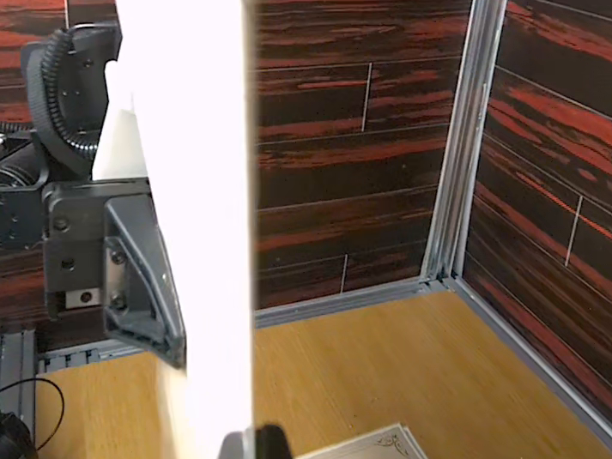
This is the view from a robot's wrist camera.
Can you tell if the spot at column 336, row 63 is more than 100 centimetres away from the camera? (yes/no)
No
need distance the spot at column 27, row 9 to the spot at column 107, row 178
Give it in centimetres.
Roughly 43.5 centimetres.
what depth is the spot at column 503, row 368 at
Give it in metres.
Looks like 0.943 metres.
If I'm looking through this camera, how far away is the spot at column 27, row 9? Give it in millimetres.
Roughly 646 millimetres from the viewpoint.
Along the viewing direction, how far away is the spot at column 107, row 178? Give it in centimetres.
The camera is 34.5 centimetres from the spot at column 107, row 178.
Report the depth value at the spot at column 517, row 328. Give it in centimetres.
It's about 101.3 centimetres away.
